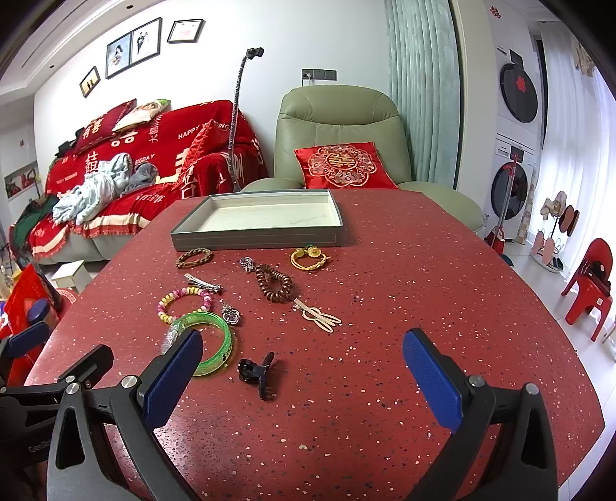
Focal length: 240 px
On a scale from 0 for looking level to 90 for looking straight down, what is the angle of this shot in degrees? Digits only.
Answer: 30
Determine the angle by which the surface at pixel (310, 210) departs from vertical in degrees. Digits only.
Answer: 89
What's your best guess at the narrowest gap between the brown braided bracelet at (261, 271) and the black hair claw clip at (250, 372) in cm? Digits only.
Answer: 8.1
